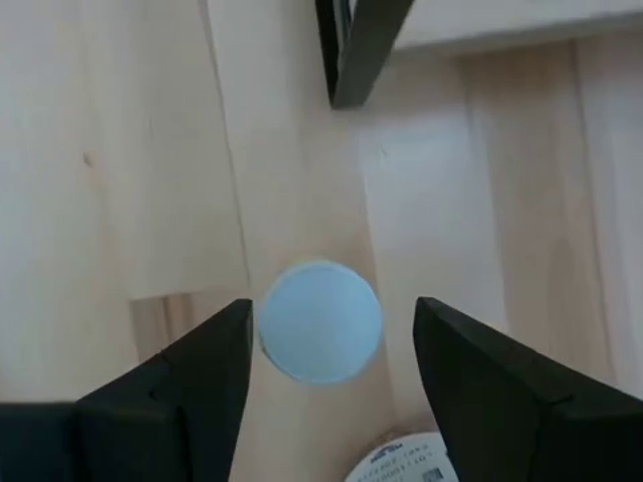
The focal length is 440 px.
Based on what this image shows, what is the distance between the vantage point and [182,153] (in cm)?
14.9

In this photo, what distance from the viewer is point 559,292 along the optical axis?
157mm

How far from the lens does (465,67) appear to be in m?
0.152

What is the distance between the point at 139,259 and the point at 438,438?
11.7 centimetres

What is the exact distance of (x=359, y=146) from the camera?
15.2 centimetres

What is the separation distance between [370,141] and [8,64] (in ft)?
0.425

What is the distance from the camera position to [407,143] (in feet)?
0.500

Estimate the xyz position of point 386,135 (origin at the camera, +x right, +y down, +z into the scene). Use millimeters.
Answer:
(22, -36, 152)

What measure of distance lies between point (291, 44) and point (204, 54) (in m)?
0.030

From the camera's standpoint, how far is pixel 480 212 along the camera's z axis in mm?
154

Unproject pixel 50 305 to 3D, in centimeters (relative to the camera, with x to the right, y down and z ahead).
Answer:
(-9.7, 2.3, 15.0)

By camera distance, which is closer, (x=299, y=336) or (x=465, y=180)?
(x=299, y=336)

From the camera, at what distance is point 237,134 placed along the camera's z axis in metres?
0.150

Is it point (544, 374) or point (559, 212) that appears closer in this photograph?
point (544, 374)

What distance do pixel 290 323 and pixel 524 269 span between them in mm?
101

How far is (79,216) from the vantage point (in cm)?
14.9

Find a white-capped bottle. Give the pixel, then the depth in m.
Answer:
[319,322], 0.091 m

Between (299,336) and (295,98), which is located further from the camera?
(295,98)
